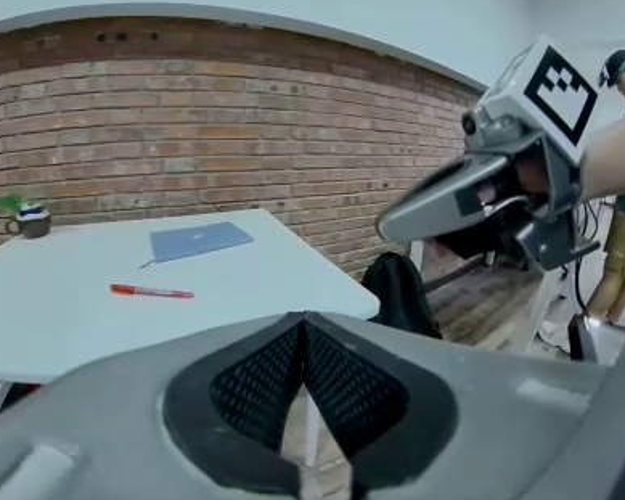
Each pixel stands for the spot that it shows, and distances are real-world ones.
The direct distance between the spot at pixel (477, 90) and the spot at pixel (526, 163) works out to 191.7 cm.
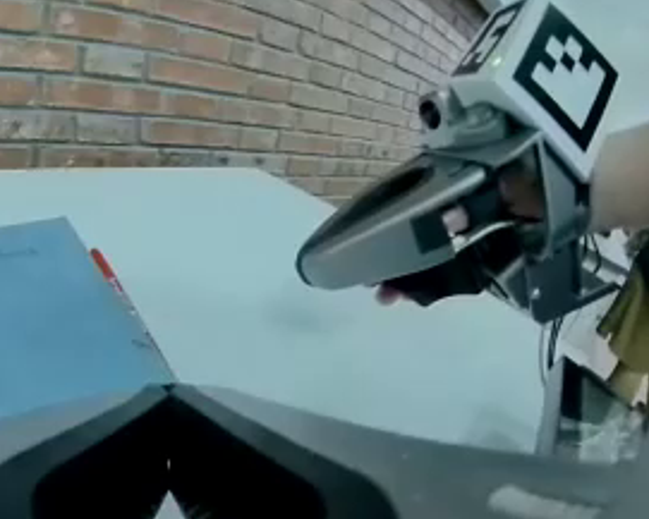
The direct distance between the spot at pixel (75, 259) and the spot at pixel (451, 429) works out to 30.2 cm.
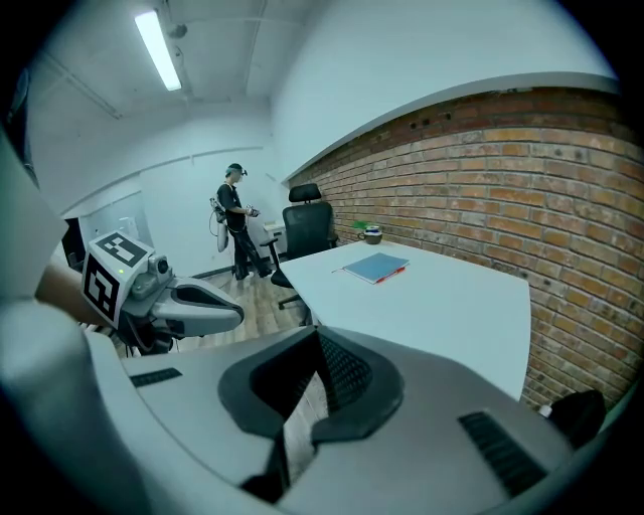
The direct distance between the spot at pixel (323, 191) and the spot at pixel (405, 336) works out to 160.1 cm.
